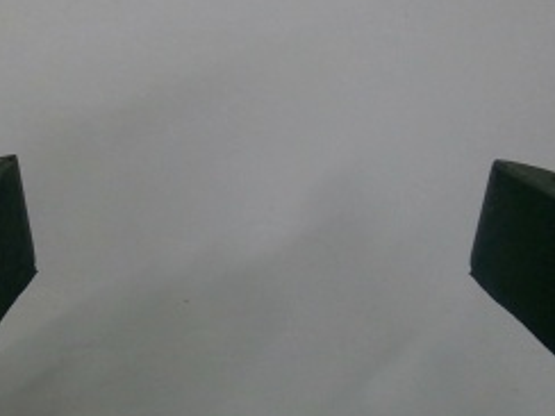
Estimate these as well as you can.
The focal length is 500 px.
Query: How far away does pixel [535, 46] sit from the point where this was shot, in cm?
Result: 20.6 centimetres
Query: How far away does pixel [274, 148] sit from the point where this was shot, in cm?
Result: 15.6 centimetres
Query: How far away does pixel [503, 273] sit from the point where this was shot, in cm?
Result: 9.7 centimetres
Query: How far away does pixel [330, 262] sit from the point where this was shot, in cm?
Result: 14.2 centimetres
